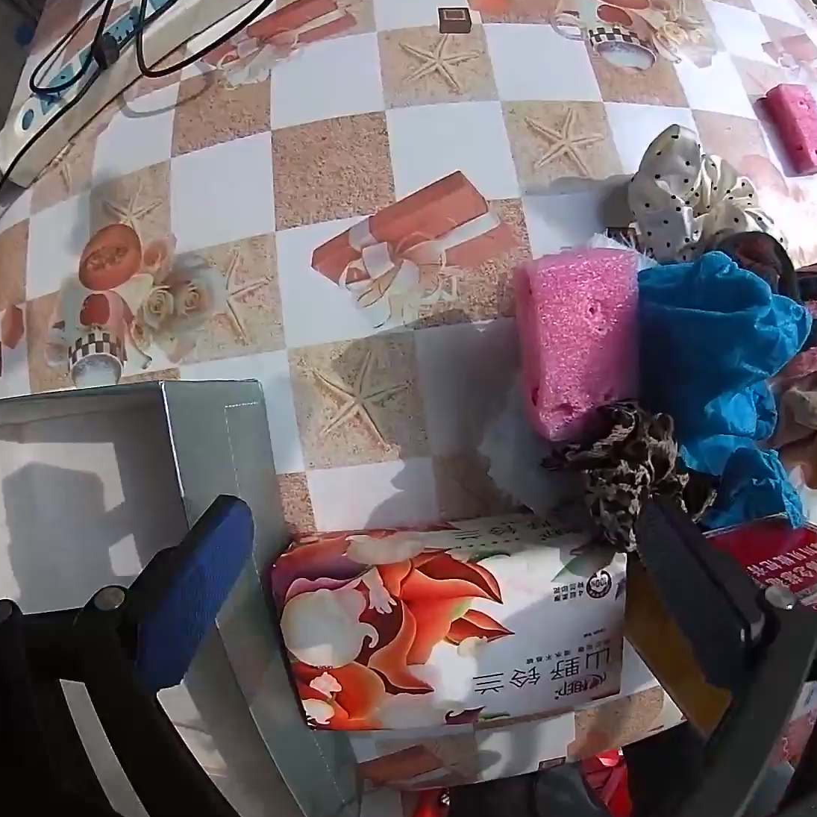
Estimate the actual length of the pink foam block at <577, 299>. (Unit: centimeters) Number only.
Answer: 6.8
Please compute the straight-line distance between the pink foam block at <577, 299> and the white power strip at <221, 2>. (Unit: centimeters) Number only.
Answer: 29.5
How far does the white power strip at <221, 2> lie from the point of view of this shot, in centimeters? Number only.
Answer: 20.3
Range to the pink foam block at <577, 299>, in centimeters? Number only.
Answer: 16.2
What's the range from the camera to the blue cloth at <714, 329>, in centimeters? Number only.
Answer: 14.0
